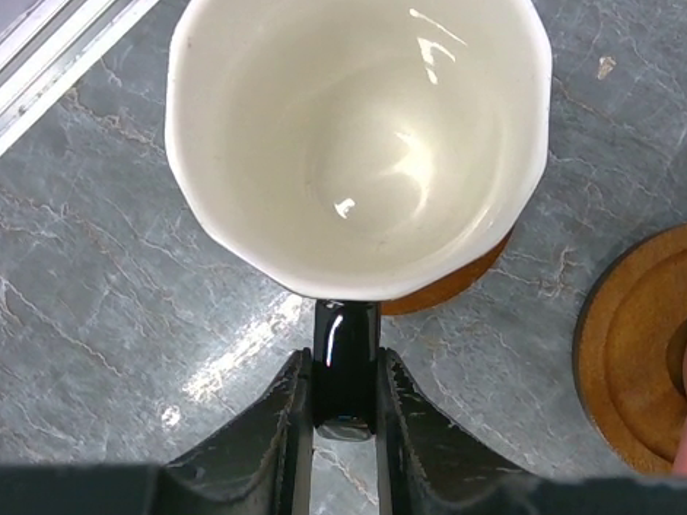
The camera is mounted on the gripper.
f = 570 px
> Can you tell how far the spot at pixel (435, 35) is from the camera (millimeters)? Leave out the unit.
139
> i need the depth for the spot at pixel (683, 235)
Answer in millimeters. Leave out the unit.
215
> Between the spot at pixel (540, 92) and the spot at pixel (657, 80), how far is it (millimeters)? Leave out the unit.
141
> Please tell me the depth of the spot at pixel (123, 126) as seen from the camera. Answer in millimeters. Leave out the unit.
257
